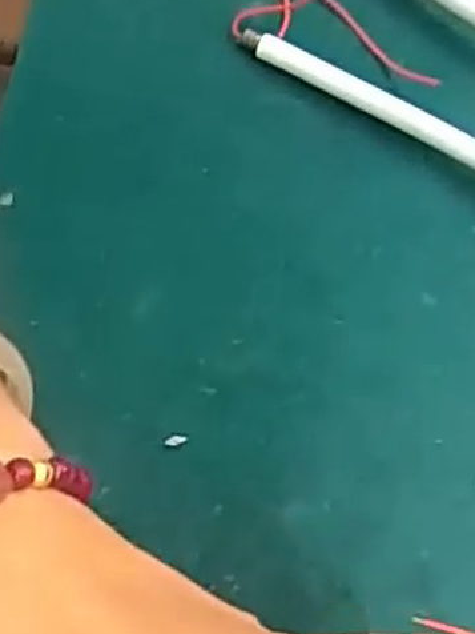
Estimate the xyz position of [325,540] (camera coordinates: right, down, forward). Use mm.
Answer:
(25, 63, 276)

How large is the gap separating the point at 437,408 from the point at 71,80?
155 millimetres

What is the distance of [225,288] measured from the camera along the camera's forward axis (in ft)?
0.975

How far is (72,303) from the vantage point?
0.297 metres

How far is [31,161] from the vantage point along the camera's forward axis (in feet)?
1.012

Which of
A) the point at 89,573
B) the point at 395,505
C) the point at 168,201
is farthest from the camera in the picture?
the point at 168,201

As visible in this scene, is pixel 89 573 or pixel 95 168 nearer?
pixel 89 573

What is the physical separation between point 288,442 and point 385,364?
0.037 m

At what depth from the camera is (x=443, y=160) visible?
0.984 feet

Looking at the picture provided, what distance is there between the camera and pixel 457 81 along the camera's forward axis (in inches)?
12.33

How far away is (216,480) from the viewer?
282 millimetres

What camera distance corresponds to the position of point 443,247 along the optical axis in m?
0.297

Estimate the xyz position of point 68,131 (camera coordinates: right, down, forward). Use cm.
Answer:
(-5.3, -5.9, 31.1)

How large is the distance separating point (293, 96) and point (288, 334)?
79 millimetres

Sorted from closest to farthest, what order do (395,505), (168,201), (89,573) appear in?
(89,573) < (395,505) < (168,201)

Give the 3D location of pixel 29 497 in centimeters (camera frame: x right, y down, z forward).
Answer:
(-4.0, 3.4, 18.9)

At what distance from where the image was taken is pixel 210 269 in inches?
11.77

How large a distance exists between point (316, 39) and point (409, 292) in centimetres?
8.8

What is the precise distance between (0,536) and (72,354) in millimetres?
115

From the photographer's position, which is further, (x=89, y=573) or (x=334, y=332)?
(x=334, y=332)

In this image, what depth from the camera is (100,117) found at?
31.2 cm

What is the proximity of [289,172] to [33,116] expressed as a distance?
0.083 metres
